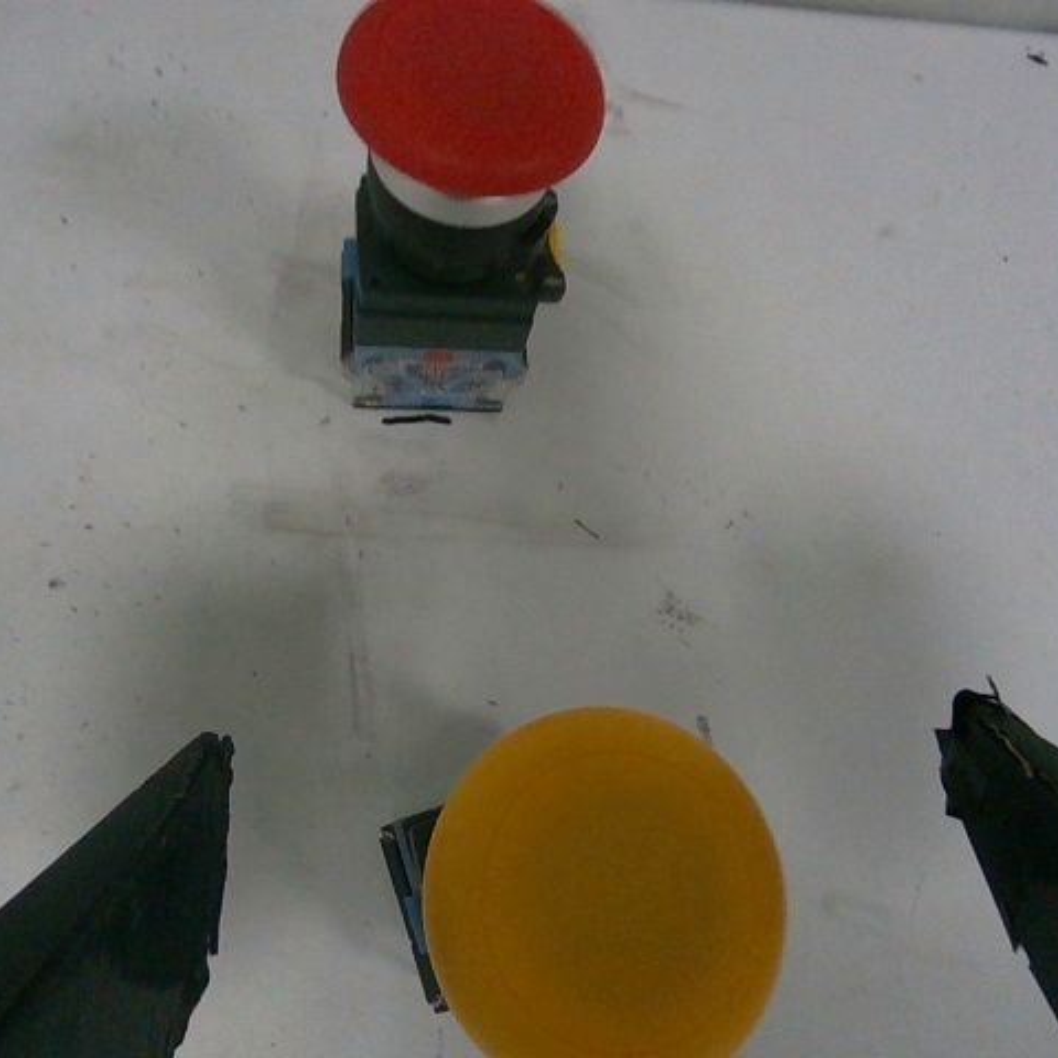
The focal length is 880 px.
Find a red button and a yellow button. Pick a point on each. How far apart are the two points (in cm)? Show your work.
Red button: pixel (466, 93), depth ≈ 12.1 cm
Yellow button: pixel (609, 884), depth ≈ 8.6 cm
Difference in the image plane ≈ 9.7 cm
Depth difference = 12.1 − 8.6 = 3.5 cm
Total distance = √(difference in the image plane² + depth difference²) = √(9.7² + 3.5²) = 10.3 cm
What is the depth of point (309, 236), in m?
0.20
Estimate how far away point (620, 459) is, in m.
0.19
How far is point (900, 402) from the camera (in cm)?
20.7
